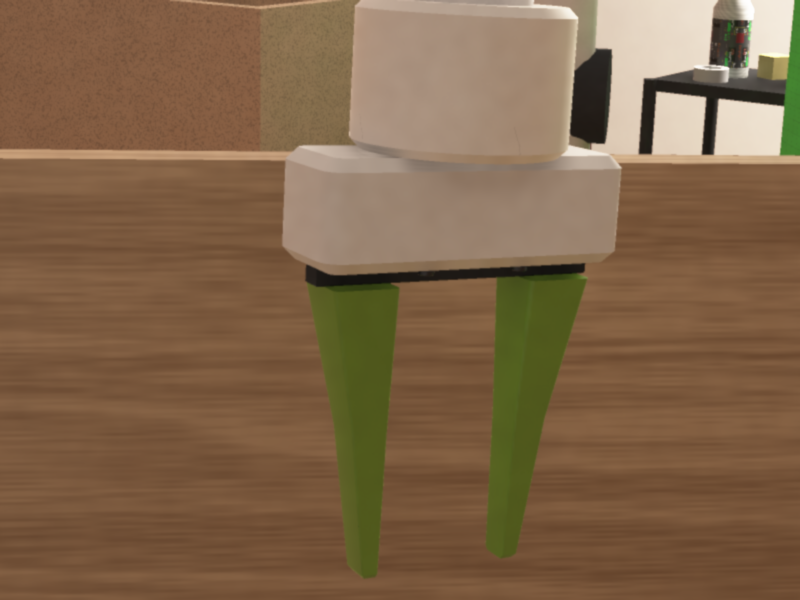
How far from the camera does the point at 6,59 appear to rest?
3.472ft

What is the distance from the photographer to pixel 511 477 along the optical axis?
1.750ft

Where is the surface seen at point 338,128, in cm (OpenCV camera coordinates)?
(-4.0, -11.1, 102.5)

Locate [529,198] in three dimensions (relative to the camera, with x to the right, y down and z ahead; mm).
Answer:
(41, -32, 499)

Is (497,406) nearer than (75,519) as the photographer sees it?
Yes

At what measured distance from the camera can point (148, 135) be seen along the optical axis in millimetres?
1004

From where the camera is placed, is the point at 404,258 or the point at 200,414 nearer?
the point at 404,258

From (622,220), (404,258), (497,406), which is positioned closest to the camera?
(404,258)

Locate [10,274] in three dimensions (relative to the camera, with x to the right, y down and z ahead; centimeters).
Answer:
(-16.4, -1.1, 66.8)

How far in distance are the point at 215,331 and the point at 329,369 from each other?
19.1cm

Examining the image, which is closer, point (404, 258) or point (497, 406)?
point (404, 258)

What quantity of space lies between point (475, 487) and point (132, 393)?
0.523 ft

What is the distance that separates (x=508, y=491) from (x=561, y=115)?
131 millimetres

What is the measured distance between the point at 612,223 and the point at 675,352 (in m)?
0.21

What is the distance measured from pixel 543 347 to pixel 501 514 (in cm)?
6.0

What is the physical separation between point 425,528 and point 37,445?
177mm

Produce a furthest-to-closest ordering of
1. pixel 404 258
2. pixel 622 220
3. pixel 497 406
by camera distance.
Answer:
pixel 622 220
pixel 497 406
pixel 404 258

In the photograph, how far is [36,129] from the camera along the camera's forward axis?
3.468 feet

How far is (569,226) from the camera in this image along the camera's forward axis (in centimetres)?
50.8

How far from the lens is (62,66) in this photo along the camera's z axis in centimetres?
103.2

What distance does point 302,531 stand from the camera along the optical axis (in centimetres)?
71.4

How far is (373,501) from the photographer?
51.0 cm

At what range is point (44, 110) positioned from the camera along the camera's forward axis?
1049mm
